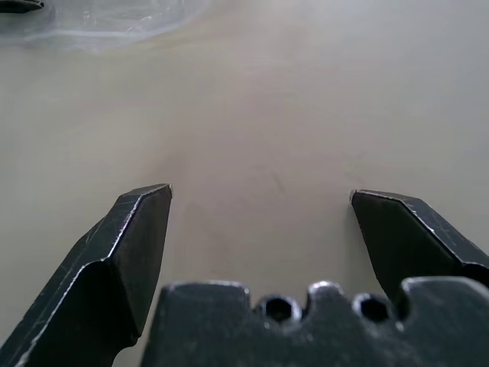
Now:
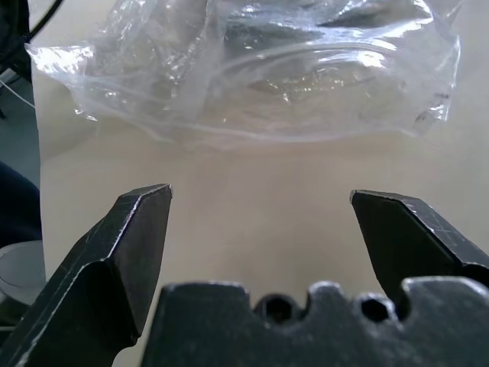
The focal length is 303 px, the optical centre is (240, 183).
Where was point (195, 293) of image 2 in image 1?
on the gripper
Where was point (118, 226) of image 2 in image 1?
on the gripper
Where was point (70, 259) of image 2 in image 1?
on the gripper
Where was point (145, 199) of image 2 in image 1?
on the gripper
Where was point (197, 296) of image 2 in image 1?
on the gripper
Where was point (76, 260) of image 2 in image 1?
on the gripper
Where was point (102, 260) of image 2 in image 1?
on the gripper
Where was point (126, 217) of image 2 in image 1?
on the gripper
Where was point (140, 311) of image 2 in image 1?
on the gripper
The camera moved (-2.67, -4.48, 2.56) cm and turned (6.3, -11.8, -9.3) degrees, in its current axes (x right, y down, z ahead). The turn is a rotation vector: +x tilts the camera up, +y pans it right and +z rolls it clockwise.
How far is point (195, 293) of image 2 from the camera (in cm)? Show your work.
Same point in image 1: it moves with the camera, so can't triangulate
Depth by eye ≈ 5.2 cm
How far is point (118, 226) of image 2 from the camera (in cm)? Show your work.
Same point in image 1: it moves with the camera, so can't triangulate
Depth by eye ≈ 6.6 cm
